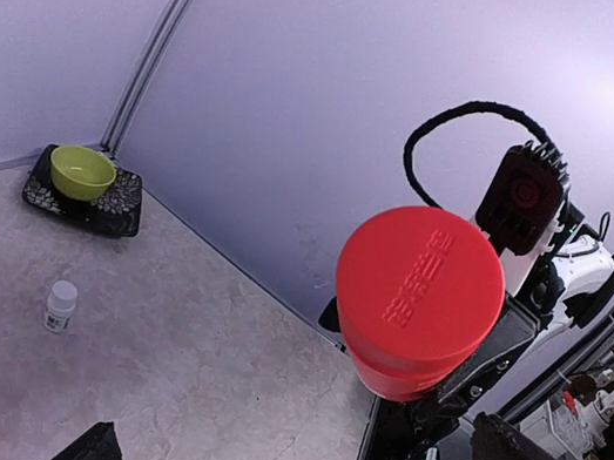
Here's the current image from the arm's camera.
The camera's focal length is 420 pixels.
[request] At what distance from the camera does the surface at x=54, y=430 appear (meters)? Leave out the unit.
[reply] 0.316
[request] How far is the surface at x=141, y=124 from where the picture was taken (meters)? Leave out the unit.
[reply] 0.811
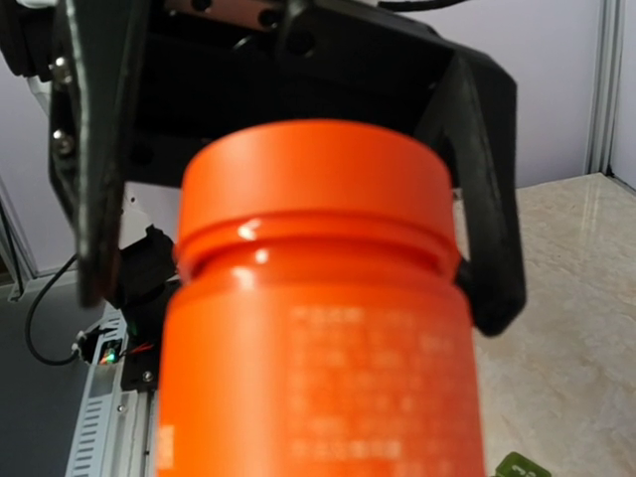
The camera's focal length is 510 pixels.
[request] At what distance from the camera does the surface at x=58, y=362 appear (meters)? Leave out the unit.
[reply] 0.588
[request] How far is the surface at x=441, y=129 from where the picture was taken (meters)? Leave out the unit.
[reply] 0.142
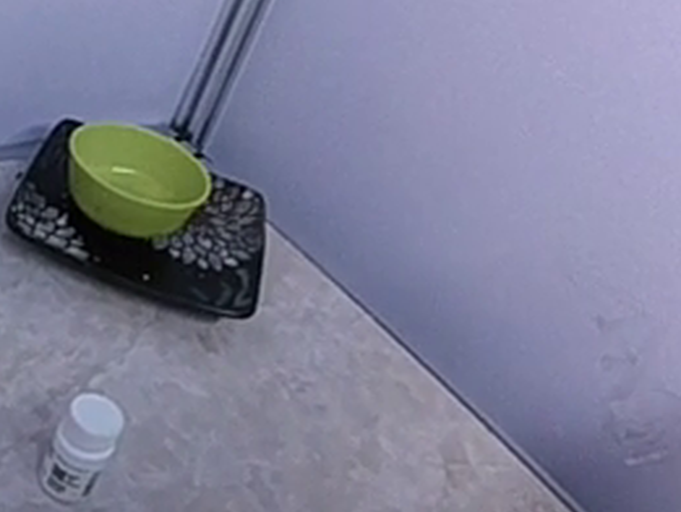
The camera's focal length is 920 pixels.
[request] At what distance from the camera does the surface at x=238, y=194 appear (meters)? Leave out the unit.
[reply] 0.794
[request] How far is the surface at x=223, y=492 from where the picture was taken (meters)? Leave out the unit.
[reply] 0.540
